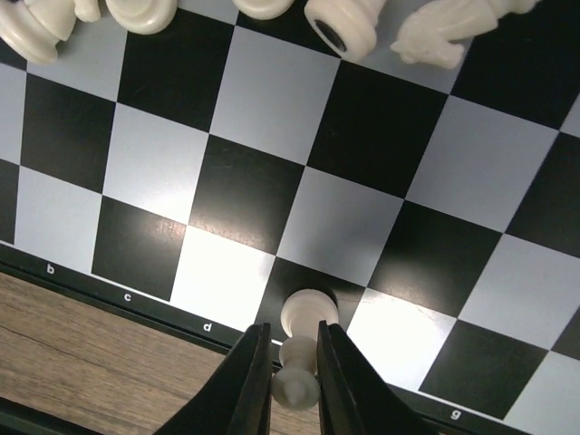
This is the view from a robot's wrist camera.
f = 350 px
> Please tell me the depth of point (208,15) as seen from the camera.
Its depth is about 10.0 cm.
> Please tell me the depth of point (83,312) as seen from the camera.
Its depth is about 15.7 cm.
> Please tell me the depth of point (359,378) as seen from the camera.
Its depth is about 6.3 cm.
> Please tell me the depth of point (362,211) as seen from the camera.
Its depth is about 11.0 cm.
